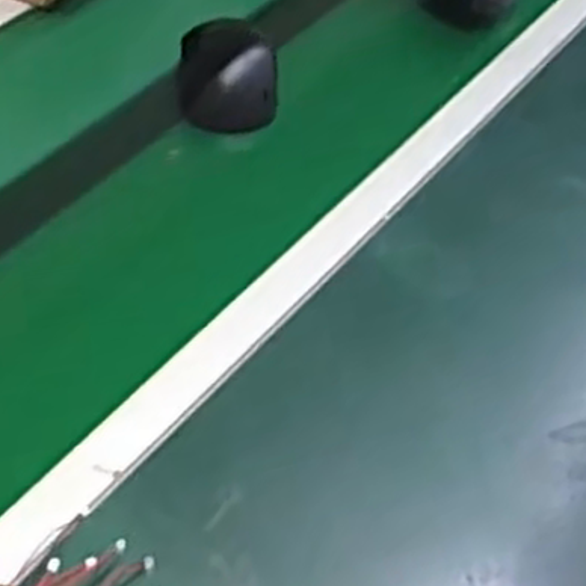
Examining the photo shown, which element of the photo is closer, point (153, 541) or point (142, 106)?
point (153, 541)

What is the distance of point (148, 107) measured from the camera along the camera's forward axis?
1066mm

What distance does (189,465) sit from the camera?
813 mm

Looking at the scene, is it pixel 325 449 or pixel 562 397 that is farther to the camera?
pixel 562 397

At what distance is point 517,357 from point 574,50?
1.302 feet

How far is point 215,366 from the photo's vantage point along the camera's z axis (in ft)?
2.843

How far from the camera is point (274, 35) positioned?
4.255ft

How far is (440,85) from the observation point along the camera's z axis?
1.220 meters

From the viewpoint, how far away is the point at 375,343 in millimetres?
891

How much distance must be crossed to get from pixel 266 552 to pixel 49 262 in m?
0.299

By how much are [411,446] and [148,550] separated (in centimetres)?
21.0

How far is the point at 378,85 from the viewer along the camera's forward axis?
4.135ft

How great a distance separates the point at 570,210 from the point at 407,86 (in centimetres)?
29.5

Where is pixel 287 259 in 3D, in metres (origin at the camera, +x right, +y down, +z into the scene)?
(-0.004, -0.029, 0.946)

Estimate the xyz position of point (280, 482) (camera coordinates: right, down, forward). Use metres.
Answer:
(-0.009, 0.134, 0.816)

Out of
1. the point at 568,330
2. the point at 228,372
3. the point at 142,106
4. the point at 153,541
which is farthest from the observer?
the point at 142,106

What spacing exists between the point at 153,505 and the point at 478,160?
446mm

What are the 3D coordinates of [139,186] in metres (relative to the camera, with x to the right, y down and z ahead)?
(-0.132, -0.092, 0.961)

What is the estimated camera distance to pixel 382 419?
0.858 meters

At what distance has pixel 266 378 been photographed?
855mm

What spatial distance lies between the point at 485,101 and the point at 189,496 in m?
0.528

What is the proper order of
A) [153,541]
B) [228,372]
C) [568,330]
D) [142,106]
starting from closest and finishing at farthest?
[153,541] < [228,372] < [568,330] < [142,106]
